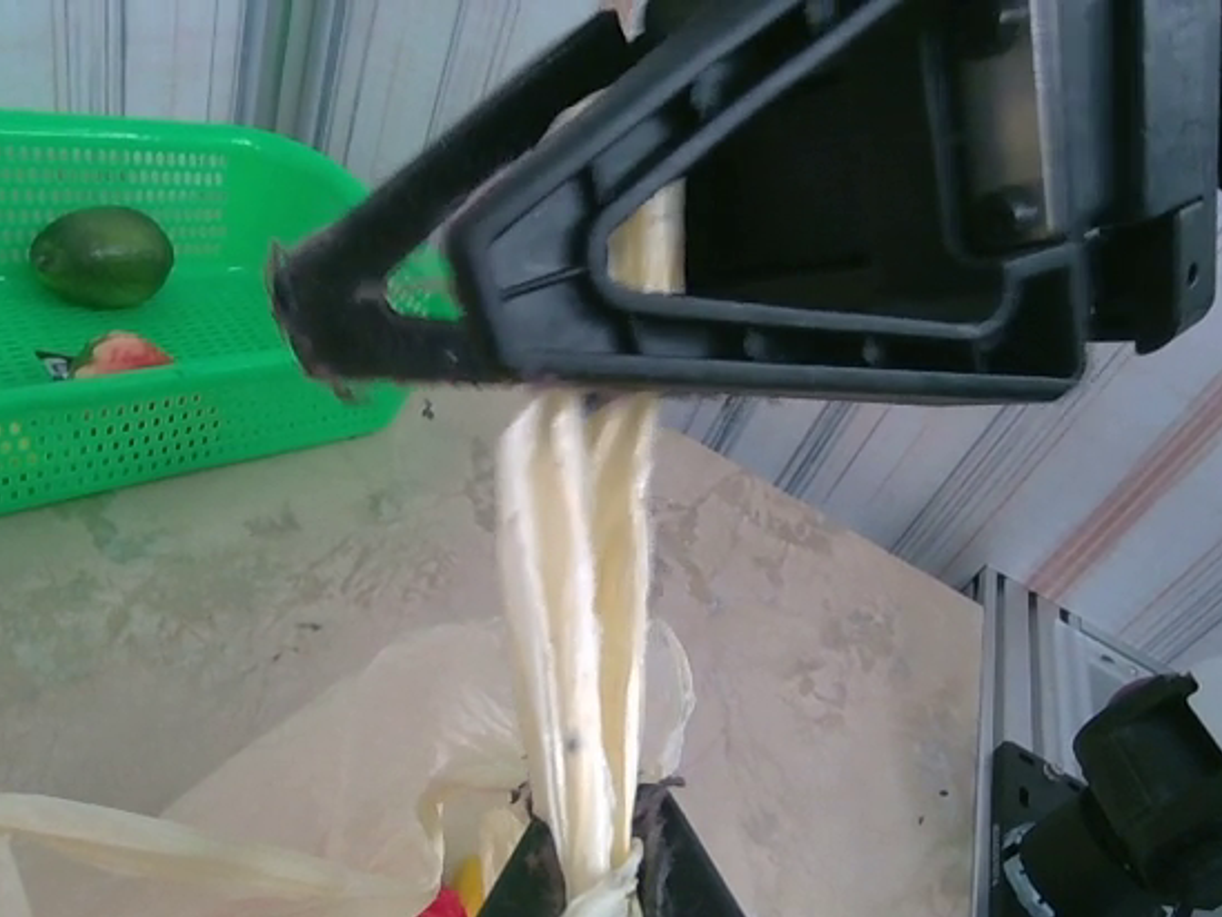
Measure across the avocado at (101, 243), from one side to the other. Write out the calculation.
Physical size ≈ 6.0 cm
Opposite edges: (101, 208), (101, 308)
Apparent size = 308 - 208 = 100 px
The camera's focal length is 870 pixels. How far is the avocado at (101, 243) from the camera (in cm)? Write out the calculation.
Depth = focal length × physical size / apparent size = 870 × 6.0 / 100 = 52.2 cm
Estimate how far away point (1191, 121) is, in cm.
10.7
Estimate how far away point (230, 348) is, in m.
0.572
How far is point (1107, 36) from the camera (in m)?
0.104
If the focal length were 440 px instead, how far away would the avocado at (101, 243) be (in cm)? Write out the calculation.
Depth = focal length × physical size / apparent size = 440 × 6.0 / 100 = 26.4 cm
